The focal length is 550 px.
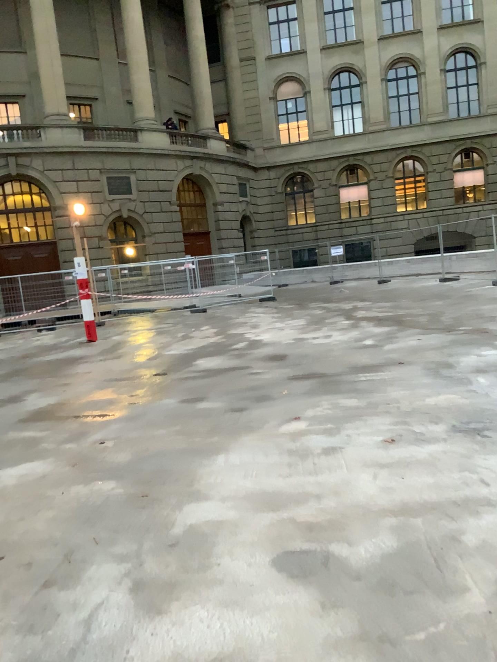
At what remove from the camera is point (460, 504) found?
265cm

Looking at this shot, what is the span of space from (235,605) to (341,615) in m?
0.40

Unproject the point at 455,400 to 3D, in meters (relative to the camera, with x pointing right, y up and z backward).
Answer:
(1.70, -0.63, -4.49)

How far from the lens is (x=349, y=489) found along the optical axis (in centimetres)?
297

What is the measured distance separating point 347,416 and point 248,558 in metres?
2.19

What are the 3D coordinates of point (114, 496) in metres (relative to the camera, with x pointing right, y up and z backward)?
(-0.77, -1.00, -3.19)

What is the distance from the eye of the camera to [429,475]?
3.02m

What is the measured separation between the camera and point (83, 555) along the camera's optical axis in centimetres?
255

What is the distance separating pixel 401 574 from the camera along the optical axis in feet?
7.03

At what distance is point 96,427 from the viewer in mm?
4820

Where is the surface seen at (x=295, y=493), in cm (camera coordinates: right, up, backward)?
(26, -92, -298)

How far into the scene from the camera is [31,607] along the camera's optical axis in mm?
2199

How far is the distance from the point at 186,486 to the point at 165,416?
5.67 feet

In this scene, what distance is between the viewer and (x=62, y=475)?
11.9ft

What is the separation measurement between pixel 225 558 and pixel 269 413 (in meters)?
2.35

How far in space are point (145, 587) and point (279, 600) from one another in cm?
57

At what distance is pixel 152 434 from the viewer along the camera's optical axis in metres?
4.41
